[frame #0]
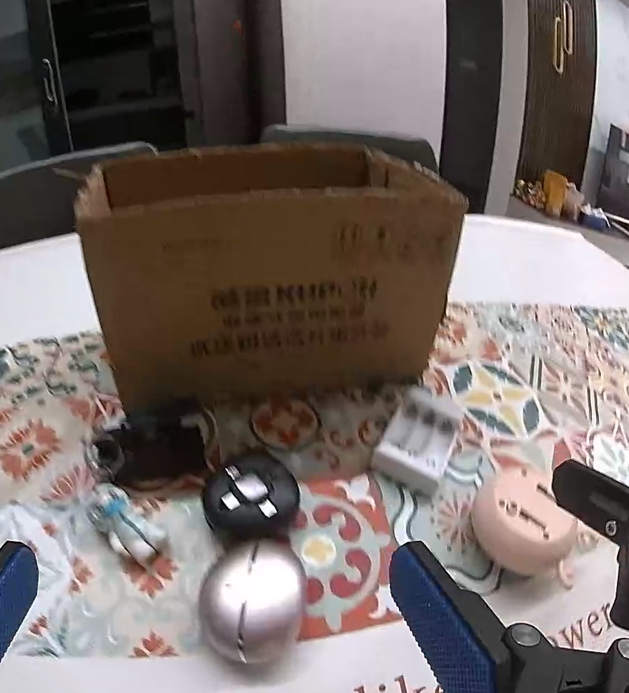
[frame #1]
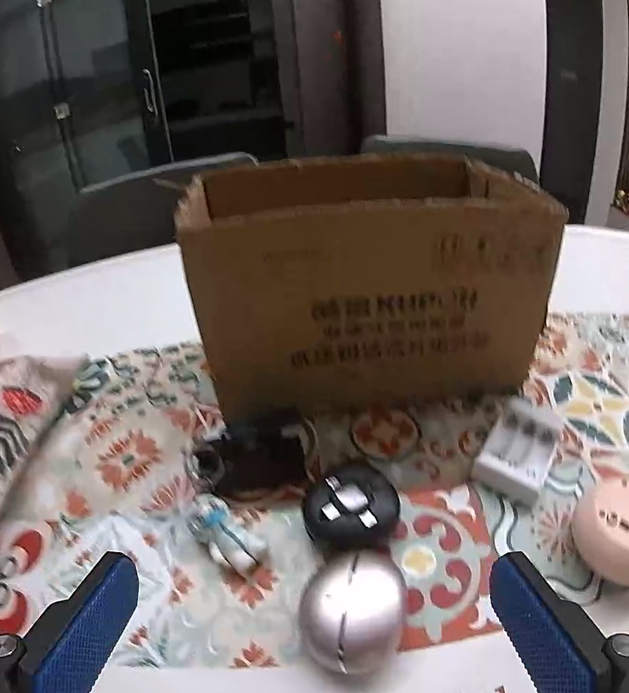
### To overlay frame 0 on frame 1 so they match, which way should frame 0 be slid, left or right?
right

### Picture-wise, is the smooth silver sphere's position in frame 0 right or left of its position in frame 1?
left

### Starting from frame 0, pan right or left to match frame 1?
left

